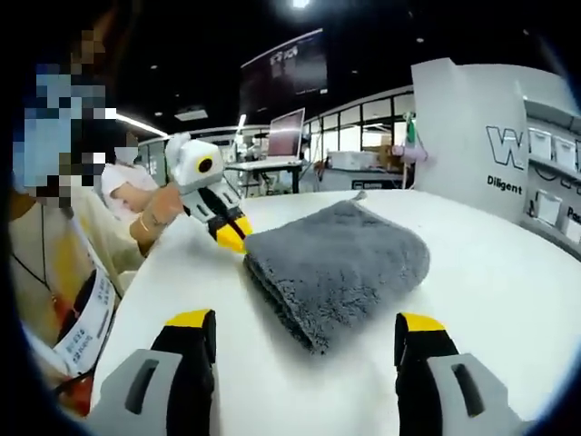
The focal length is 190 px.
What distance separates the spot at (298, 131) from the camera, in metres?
0.76 metres

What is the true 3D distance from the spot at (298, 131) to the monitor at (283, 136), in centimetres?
13 centimetres

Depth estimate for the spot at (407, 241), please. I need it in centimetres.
19 centimetres

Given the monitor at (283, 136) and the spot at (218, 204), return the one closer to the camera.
the spot at (218, 204)

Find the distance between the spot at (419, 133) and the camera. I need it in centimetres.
210 centimetres

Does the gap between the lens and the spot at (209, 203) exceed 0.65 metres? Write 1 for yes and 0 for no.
0

